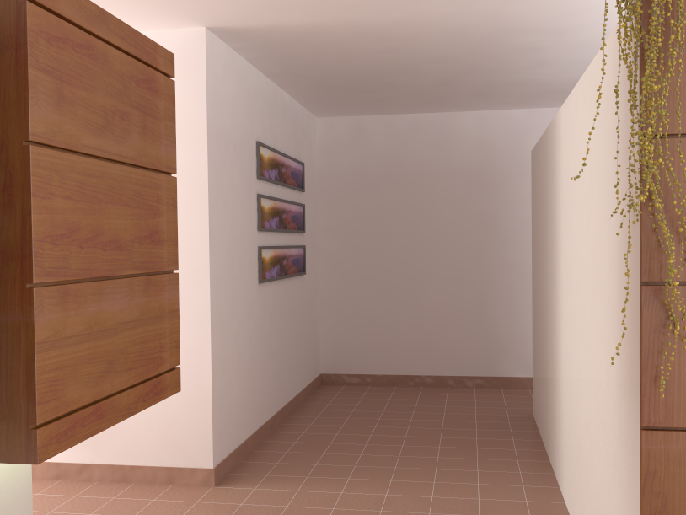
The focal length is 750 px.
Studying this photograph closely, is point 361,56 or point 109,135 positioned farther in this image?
point 361,56

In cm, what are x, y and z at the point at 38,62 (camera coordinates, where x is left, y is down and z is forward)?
(74, -47, 181)

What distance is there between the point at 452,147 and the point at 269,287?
2466 mm

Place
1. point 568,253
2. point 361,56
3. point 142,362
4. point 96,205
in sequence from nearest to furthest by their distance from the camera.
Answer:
1. point 96,205
2. point 142,362
3. point 568,253
4. point 361,56

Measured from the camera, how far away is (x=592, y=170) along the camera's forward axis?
9.41 ft

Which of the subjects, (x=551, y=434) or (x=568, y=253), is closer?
(x=568, y=253)

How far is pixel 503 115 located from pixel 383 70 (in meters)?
1.97

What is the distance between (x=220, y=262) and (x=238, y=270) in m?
0.35

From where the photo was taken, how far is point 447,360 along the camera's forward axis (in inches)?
269

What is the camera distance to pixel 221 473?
418 cm

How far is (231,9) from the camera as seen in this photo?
12.3 feet

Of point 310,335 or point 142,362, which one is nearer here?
point 142,362

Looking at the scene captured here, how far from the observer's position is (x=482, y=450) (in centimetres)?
472

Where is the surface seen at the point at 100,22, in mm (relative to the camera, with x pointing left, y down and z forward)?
(686, -666, 2118)

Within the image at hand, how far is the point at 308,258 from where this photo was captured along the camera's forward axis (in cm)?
653

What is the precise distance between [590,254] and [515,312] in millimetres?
3881

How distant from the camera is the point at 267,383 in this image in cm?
519

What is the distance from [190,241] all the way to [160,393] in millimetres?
1682

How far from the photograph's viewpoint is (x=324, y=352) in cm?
702

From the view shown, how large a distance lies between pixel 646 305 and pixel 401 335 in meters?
4.89

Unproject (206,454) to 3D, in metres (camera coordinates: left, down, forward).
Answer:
(0.75, 1.08, 4.08)

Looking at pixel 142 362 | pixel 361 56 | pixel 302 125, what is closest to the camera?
pixel 142 362

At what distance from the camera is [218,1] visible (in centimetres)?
361
